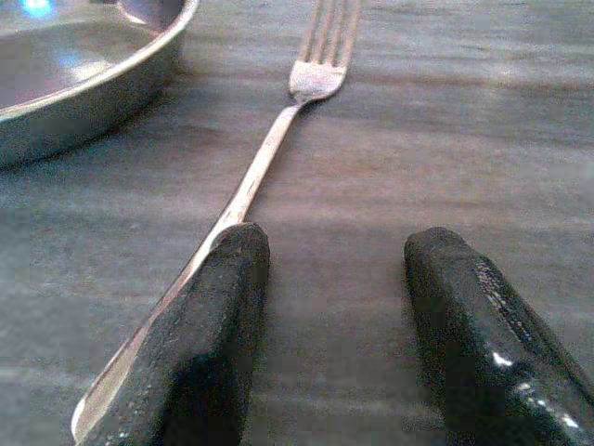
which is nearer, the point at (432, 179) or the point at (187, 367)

The point at (187, 367).

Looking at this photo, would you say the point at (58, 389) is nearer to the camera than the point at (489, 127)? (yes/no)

Yes.

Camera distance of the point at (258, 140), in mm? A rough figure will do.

About 131 millimeters.

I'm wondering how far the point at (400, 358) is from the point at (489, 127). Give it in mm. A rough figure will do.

About 94 millimeters.

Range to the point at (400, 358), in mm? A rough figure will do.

About 84 millimeters.

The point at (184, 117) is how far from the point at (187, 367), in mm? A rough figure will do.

About 106 millimeters.

